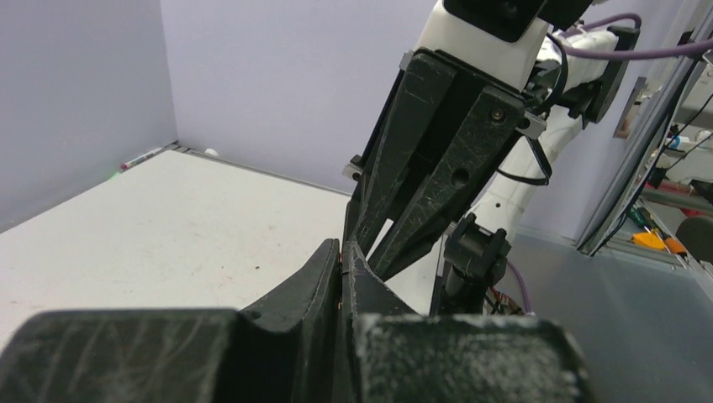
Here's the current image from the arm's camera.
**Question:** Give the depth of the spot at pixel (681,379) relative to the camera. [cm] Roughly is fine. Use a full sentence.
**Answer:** From the lens, the spot at pixel (681,379) is about 52 cm away.

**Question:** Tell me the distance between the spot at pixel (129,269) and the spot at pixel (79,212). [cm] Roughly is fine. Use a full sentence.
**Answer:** The spot at pixel (129,269) and the spot at pixel (79,212) are 21 cm apart.

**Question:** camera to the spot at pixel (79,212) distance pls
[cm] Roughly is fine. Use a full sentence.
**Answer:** The range from the camera to the spot at pixel (79,212) is 67 cm.

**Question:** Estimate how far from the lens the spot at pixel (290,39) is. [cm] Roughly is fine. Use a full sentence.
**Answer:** In this image, the depth of the spot at pixel (290,39) is roughly 78 cm.

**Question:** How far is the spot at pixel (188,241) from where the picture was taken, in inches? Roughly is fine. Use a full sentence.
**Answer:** From the lens, the spot at pixel (188,241) is about 25 in away.

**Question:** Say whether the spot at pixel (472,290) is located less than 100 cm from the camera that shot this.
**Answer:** Yep

